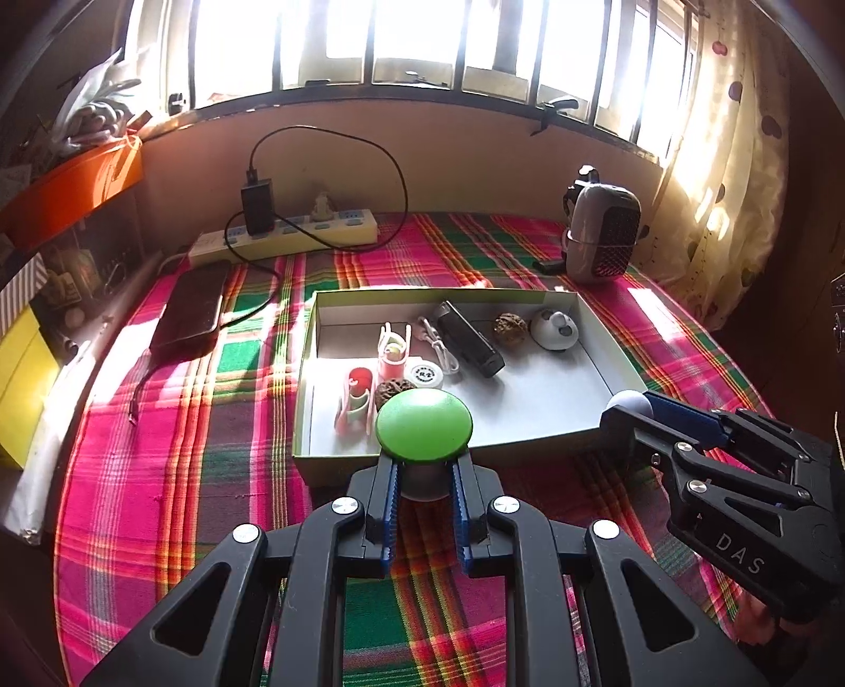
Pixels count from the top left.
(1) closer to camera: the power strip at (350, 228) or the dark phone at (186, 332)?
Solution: the dark phone
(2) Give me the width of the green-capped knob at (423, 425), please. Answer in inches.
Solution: 1.3 in
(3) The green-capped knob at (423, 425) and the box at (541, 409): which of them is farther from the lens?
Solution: the box
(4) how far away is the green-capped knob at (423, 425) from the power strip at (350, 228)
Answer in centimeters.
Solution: 34.3 cm
